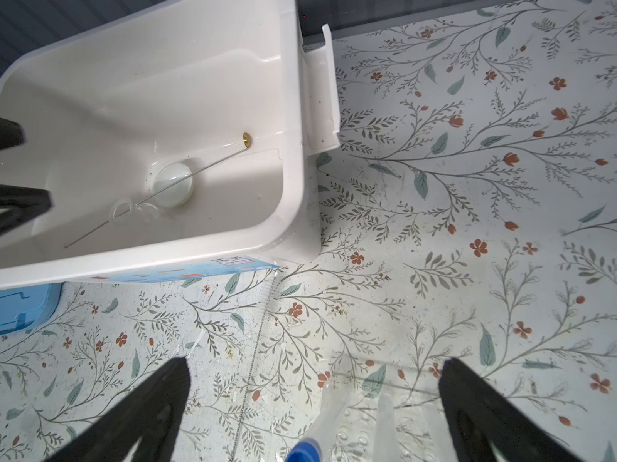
Q1. Next, the distance between the long thin brush rod at (254, 361) and the spot at (475, 115).
A1. 38.0 cm

Q2. Say the depth of the long thin brush rod at (254, 361).
A2. 29.9 cm

Q3. How far away from the viewer does the spot at (552, 324) sit?
A3. 23.5 cm

Q4. Which of these is closer to the viewer: the spot at (475, 115) or the spot at (603, 307)?
A4. the spot at (603, 307)

Q5. Okay, the spot at (560, 133) versus the spot at (260, 250): which one's closer to the camera?
A5. the spot at (260, 250)

Q6. What's the straight distance from the spot at (152, 114) over to the spot at (552, 324)?
A6. 49.7 cm

